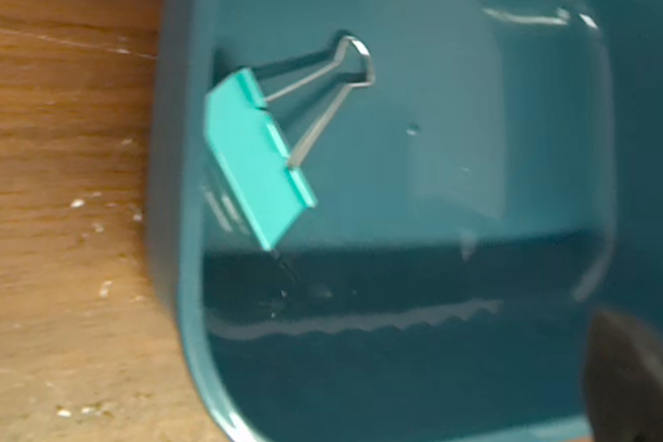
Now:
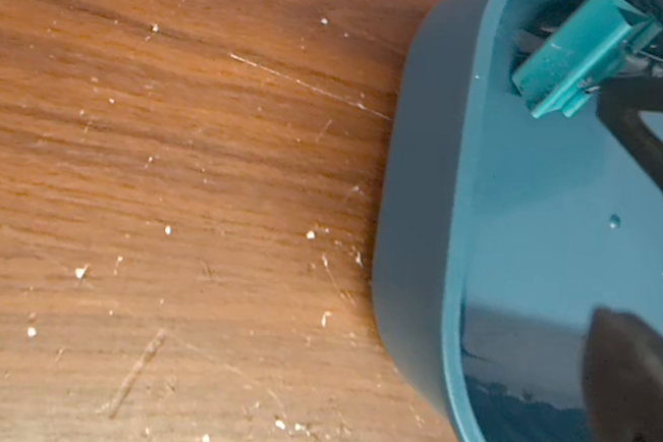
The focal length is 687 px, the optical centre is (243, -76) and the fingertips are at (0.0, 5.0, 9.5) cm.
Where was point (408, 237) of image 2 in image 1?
[163, 194]
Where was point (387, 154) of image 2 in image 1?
[152, 100]
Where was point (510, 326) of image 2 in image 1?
[292, 262]
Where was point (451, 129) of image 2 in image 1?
[180, 75]
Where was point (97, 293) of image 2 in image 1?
out of view
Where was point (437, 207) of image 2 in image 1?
[175, 161]
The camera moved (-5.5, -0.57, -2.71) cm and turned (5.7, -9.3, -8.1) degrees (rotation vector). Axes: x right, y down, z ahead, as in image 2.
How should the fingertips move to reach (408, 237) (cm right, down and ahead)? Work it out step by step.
Match in image 1: (163, 194)
Lens distortion: small
With the camera's turn undone = (163, 194) rotated by (-5.7, 9.3, 8.1) degrees = (230, 266)
Parallax in x = 230 − 408 = -178 px
Pixels from centre = 230 − 243 = -13 px
Depth = (focal length × move right − pixels from centre × move ahead) ÷ parallax = (687 × (-5.5) − (-13) × (-2.71)) ÷ (-178) = (-3778.5 − 35.23) ÷ (-178) = -3813.73 ÷ (-178) = 21.4 cm
Right of the camera ≈ 5.2 cm
Down from the camera ≈ 9.1 cm
Offset = (right, down, depth) − fingertips = (5.2, 9.1, 21.4) − (0.0, 5.0, 9.5) = (5.2, 4.1, 11.9) cm
Between the fingers? no
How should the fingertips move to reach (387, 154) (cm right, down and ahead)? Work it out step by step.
Match in image 1: (152, 100)
Lens distortion: small
With the camera's turn undone = (152, 100) rotated by (-5.7, 9.3, 8.1) degrees = (234, 165)
Parallax in x = 234 − 387 = -153 px
Pixels from centre = 234 − 243 = -9 px
Depth = (focal length × move right − pixels from centre × move ahead) ÷ parallax = (687 × (-5.5) − (-9) × (-2.71)) ÷ (-153) = (-3778.5 − 24.39) ÷ (-153) = -3802.89 ÷ (-153) = 24.9 cm
Right of the camera ≈ 5.2 cm
Down from the camera ≈ 7.7 cm
Offset = (right, down, depth) − fingertips = (5.2, 7.7, 24.9) − (0.0, 5.0, 9.5) = (5.2, 2.7, 15.4) cm
Between the fingers? no
